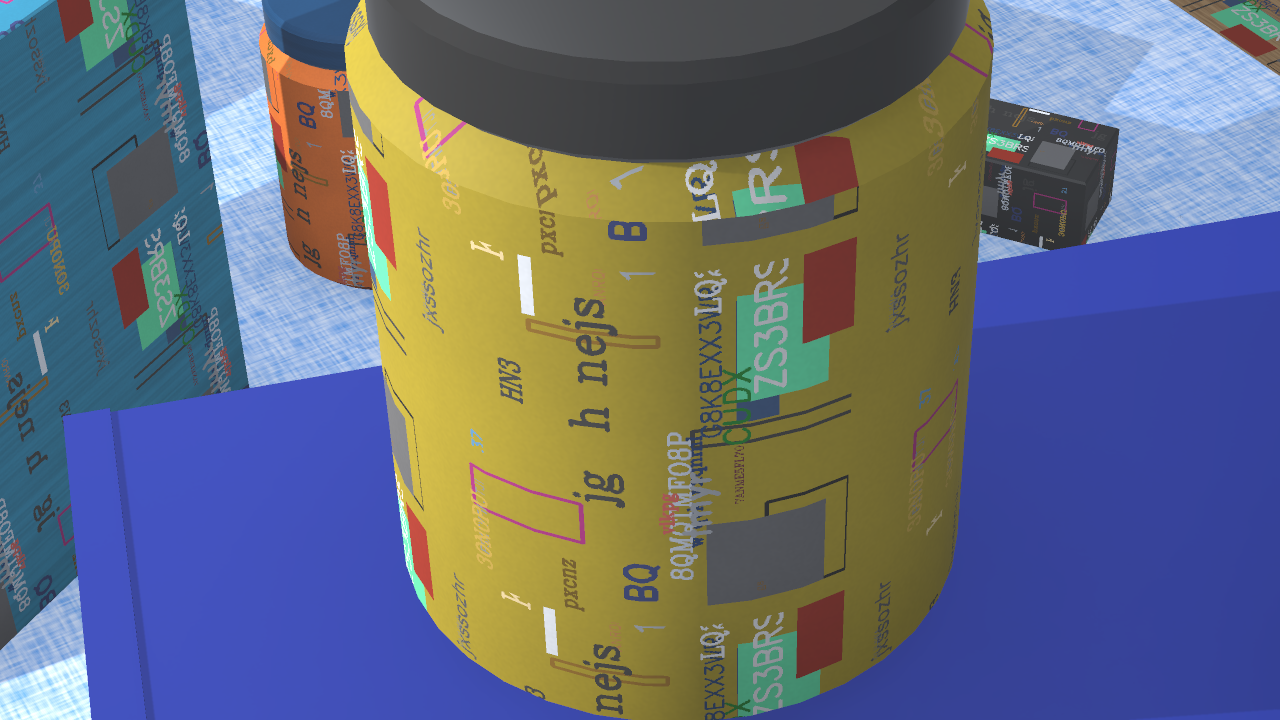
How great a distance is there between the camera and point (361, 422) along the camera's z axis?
1.414ft

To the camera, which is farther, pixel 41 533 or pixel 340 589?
pixel 41 533

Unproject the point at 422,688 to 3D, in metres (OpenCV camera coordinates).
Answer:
(-0.033, 0.050, 0.383)

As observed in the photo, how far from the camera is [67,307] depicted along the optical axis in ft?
2.61

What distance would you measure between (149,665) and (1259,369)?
196 millimetres

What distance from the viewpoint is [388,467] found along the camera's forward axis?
1.384 ft

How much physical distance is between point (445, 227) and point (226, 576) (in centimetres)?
10.3

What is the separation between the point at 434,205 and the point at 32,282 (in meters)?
0.48

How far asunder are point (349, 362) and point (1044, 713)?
585mm

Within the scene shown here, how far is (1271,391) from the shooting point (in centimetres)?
43.1

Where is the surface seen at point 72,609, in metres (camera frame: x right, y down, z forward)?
(-0.191, 0.084, 0.835)

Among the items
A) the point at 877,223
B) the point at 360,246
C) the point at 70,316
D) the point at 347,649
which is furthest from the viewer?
the point at 360,246

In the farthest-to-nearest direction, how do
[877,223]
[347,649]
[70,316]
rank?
[70,316], [347,649], [877,223]

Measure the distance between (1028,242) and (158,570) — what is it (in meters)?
0.62

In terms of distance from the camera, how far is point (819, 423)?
1.103ft

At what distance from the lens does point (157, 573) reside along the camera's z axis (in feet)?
1.32

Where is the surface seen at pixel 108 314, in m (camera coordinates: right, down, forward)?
(-0.174, -0.015, 0.817)

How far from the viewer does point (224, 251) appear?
865 mm

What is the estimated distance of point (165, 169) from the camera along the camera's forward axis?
0.82 metres

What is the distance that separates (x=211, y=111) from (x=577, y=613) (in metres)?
0.74

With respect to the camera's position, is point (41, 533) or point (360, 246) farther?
point (360, 246)

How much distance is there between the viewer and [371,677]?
1.262 feet

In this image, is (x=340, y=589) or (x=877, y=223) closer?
(x=877, y=223)
